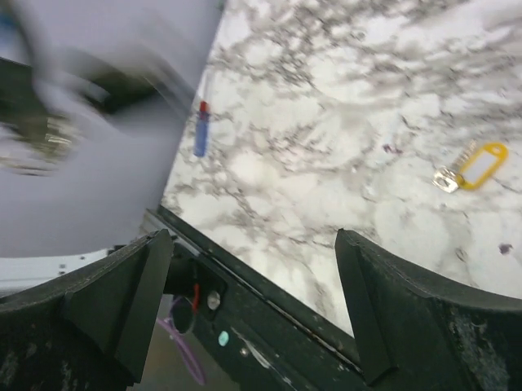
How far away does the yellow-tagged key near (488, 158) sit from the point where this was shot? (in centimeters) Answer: Around 28 cm.
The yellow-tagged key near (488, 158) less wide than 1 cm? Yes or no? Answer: No
